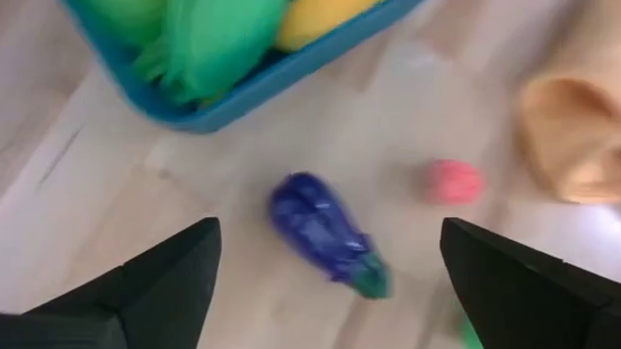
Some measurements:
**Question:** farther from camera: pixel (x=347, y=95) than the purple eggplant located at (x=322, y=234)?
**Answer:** Yep

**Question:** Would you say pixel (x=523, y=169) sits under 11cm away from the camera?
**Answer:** Nope

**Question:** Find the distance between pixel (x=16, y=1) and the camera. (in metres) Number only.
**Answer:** 0.181

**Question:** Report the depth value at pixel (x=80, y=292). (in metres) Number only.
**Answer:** 0.062

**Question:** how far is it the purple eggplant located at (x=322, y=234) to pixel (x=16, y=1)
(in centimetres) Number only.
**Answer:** 19.3

